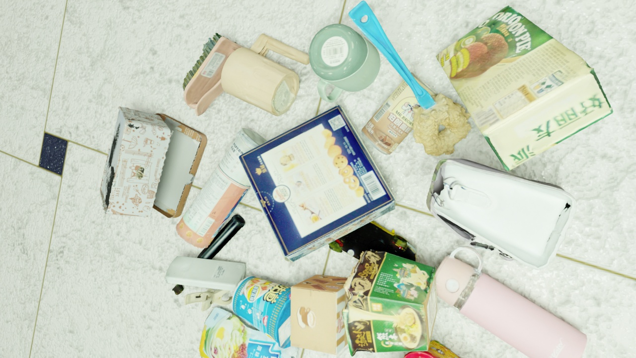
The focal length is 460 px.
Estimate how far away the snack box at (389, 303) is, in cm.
61.9
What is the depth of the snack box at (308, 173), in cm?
69.5
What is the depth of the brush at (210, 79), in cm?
81.2
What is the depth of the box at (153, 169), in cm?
86.2
